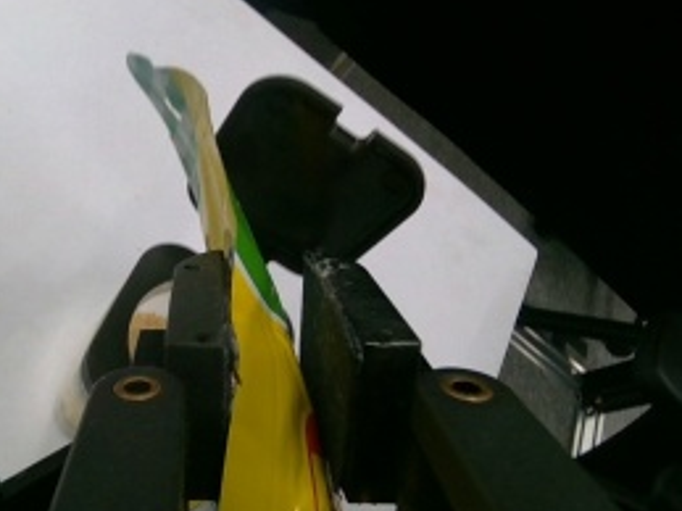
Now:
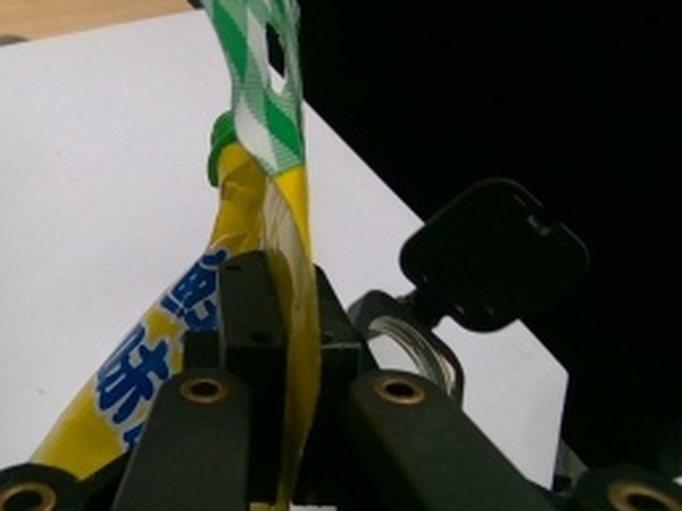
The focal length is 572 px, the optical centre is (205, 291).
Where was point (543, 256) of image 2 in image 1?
[361, 180]
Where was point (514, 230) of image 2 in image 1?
[314, 148]
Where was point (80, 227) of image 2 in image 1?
out of view
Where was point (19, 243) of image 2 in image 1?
out of view
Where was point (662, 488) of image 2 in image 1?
on the gripper
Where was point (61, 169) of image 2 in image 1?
out of view
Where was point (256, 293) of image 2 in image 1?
on the gripper
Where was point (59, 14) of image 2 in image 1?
out of view
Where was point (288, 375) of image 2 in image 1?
on the gripper
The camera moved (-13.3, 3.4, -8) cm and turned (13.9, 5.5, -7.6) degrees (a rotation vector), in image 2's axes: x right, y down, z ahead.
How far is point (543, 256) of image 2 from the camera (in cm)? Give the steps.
Match in image 1: (361, 180)
Lens distortion: small
With the camera's turn undone = (361, 180) rotated by (-13.9, -5.5, 7.6) degrees = (305, 338)
Disparity in x = 305 - 543 = -238 px
Pixels from centre = 305 - 205 = 100 px
Depth = (focal length × move right - pixels from centre × move ahead) / disparity = (572 × (-13.3) - 100 × (-8)) / (-238) = (-7607.6 - (-800)) / (-238) = -6807.6 / (-238) = 28.6 cm
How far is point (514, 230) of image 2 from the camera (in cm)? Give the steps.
Match in image 1: (314, 148)
Lens distortion: small
With the camera's turn undone = (314, 148) rotated by (-13.9, -5.5, 7.6) degrees = (264, 302)
Disparity in x = 264 - 514 = -250 px
Pixels from centre = 264 - 205 = 59 px
Depth = (focal length × move right - pixels from centre × move ahead) / disparity = (572 × (-13.3) - 59 × (-8)) / (-250) = (-7607.6 - (-472)) / (-250) = -7135.6 / (-250) = 28.5 cm
